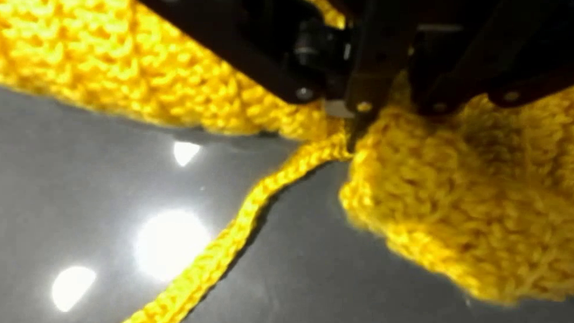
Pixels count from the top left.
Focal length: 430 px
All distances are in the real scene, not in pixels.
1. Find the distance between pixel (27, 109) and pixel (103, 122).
1.4in
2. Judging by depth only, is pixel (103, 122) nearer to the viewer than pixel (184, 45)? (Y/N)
N
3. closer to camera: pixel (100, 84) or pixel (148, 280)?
Pixel (100, 84)
